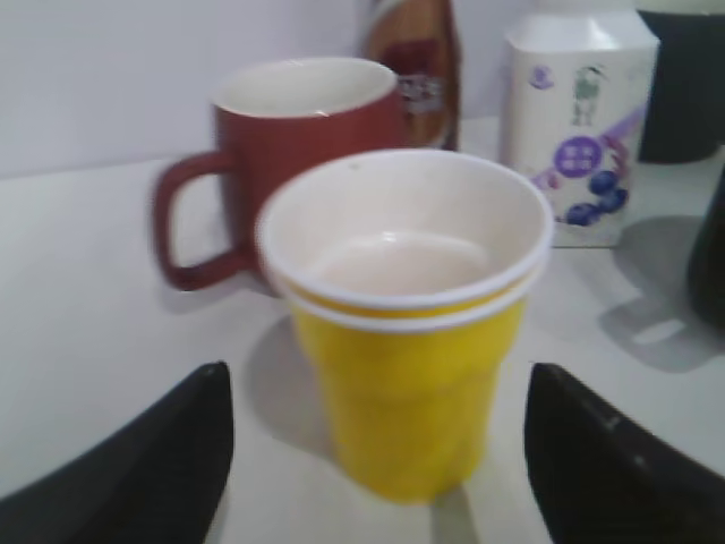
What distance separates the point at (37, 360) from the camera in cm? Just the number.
22.3
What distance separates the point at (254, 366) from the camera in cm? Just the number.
21.2
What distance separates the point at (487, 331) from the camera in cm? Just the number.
12.0
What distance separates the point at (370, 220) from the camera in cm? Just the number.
16.7
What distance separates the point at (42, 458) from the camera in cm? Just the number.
18.4
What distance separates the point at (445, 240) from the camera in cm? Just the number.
16.3
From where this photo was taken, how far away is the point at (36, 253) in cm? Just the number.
29.3
